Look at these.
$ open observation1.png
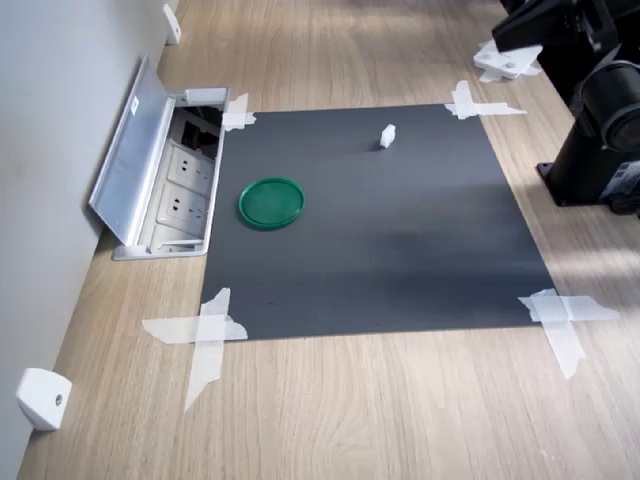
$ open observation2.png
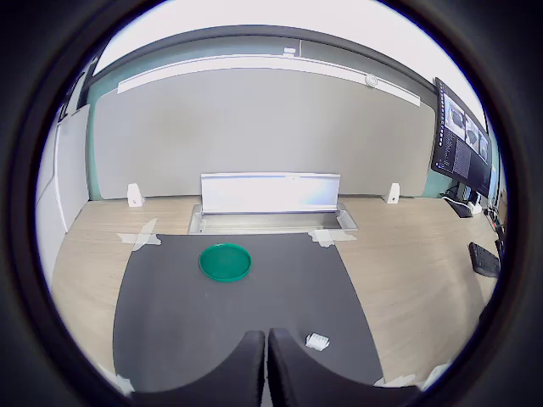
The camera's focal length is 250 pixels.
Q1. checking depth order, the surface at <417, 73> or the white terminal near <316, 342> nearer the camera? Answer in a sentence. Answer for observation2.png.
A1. In the comparison between the surface at <417, 73> and the white terminal near <316, 342>, the closer to the camera is the white terminal near <316, 342>.

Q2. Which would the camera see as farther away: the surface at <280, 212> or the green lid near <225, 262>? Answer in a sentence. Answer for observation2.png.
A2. Of the surface at <280, 212> and the green lid near <225, 262>, the more remote from the camera is the surface at <280, 212>.

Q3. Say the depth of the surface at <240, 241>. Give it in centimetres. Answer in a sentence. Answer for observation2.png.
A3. The surface at <240, 241> has a depth from the camera of 43.6 cm.

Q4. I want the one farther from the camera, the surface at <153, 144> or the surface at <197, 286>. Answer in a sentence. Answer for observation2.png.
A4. As for the surface at <153, 144> and the surface at <197, 286>, the farther away is the surface at <153, 144>.

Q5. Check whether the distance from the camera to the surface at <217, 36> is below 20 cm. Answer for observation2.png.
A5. Nope

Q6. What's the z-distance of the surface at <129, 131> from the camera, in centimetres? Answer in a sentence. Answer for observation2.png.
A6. The surface at <129, 131> sits 41.6 cm from the camera.

